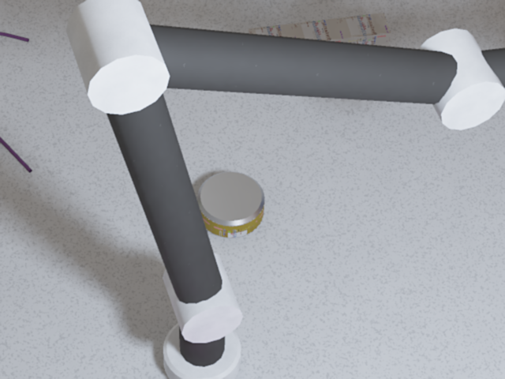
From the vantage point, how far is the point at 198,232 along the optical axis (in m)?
1.299

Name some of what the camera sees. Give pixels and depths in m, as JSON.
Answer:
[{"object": "can", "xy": [231, 204], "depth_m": 1.642}]

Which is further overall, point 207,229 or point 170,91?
point 170,91

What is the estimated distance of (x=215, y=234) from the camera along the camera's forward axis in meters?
1.649

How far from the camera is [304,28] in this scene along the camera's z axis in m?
1.757

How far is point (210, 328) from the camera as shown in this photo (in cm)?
141.6

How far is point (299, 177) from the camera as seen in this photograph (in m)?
1.717

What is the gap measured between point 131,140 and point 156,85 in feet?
0.277

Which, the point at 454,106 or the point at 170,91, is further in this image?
the point at 170,91

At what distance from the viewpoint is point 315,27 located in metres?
1.760

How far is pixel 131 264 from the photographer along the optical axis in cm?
162.5

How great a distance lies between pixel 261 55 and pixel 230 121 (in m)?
0.627

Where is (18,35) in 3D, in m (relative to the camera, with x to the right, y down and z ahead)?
(-0.328, -0.215, 1.847)

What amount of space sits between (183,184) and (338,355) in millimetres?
417

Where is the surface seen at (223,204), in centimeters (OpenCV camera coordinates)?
(-3.6, 1.8, 164.2)

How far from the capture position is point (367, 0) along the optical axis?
6.299 feet

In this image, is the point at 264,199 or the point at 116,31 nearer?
the point at 116,31

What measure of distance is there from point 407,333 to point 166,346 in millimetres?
291
